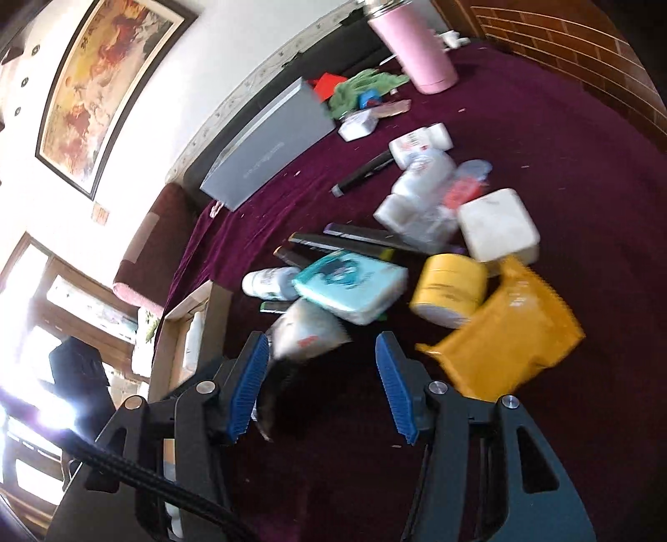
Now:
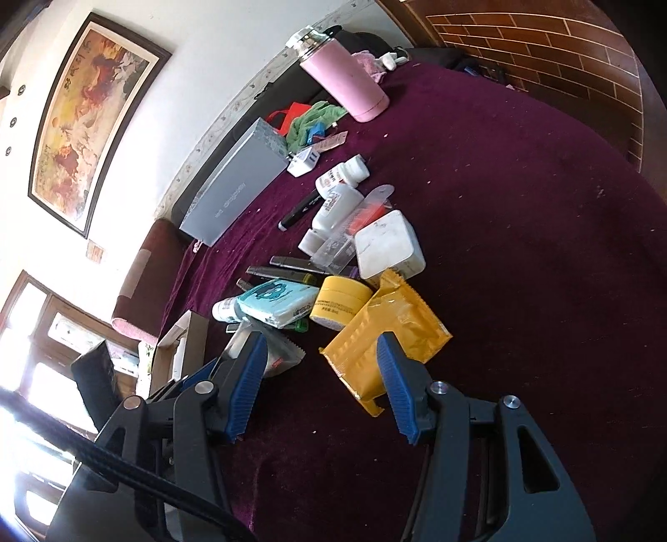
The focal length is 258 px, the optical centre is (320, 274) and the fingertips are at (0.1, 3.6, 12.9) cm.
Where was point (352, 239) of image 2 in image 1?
[451, 214]
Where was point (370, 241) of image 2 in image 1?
[481, 219]
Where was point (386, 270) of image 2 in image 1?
[507, 256]
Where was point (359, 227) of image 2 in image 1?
[460, 200]
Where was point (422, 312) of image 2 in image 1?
[552, 308]
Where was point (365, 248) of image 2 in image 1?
[476, 227]
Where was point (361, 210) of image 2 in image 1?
[456, 182]
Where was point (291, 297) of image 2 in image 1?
[374, 275]
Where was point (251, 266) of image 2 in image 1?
[295, 233]
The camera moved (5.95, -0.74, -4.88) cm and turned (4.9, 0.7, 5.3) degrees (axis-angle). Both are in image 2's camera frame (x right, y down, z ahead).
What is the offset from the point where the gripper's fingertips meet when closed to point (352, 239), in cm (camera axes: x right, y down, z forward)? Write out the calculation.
Match in image 1: (451, 214)
Lens distortion: too large to triangulate
Depth by eye ≈ 21.1 cm
Right of the camera = (x - centre x) · depth / focal length = (352 - 320) · 21.1 / 258 = 2.6 cm
Down from the camera = (y - centre y) · depth / focal length = (239 - 274) · 21.1 / 258 = -2.9 cm
Offset = (right, down, depth) - fingertips = (2.6, -2.9, 21.1) - (0.1, 3.6, 12.9) = (2.5, -6.5, 8.2) cm
Between the fingers? no
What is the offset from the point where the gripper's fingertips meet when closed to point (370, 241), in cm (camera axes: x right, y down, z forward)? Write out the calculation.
Match in image 1: (481, 219)
Lens distortion: too large to triangulate
Depth by eye ≈ 19.1 cm
Right of the camera = (x - centre x) · depth / focal length = (370 - 320) · 19.1 / 258 = 3.7 cm
Down from the camera = (y - centre y) · depth / focal length = (241 - 274) · 19.1 / 258 = -2.4 cm
Offset = (right, down, depth) - fingertips = (3.7, -2.4, 19.1) - (0.1, 3.6, 12.9) = (3.6, -6.0, 6.2) cm
Between the fingers? no
